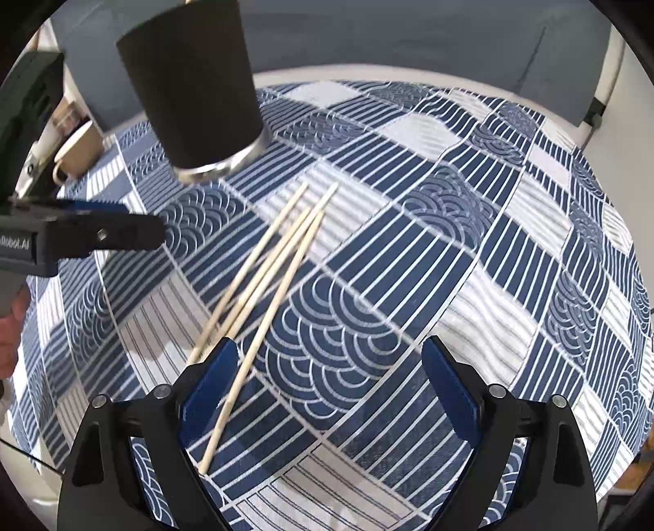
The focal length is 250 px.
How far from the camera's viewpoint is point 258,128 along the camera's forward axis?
210 mm

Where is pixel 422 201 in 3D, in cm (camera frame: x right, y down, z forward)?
(7.5, -5.5, 18.2)

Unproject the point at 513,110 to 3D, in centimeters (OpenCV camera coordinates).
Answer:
(30.7, -26.6, 26.0)

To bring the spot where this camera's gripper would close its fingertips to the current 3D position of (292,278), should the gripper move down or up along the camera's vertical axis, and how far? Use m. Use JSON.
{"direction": "up", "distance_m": 0.032}

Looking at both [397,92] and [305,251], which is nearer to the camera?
[305,251]

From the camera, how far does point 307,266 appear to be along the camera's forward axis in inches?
6.34

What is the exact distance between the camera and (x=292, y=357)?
0.446ft

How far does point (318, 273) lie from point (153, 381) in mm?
137

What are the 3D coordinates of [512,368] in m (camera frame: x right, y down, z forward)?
(0.122, 0.063, 0.122)

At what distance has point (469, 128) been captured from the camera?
0.234m

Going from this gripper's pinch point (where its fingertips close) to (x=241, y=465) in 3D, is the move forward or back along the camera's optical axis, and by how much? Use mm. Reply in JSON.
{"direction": "back", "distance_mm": 23}

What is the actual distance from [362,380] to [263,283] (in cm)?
8.3

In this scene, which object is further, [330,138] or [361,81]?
[361,81]

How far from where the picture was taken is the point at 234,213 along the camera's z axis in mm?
185

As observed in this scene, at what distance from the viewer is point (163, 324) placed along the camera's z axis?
14.6 centimetres

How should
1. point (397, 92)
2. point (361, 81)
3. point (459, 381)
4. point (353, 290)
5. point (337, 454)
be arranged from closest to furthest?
point (459, 381) < point (337, 454) < point (353, 290) < point (397, 92) < point (361, 81)

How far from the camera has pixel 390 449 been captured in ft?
0.359

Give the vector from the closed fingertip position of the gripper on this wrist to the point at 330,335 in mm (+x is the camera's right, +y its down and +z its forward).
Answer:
(2, 0, 12)

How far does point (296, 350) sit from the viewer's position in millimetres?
137

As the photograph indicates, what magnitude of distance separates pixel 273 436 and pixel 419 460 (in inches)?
3.27

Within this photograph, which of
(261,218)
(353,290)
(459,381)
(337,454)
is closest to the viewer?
(459,381)

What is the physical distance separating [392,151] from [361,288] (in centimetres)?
14.2

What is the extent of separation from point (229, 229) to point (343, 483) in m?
0.185

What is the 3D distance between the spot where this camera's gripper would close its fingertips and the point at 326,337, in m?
0.011

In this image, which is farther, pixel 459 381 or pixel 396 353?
pixel 396 353

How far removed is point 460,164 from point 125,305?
1.059 feet

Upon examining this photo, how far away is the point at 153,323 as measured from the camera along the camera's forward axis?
5.76 inches
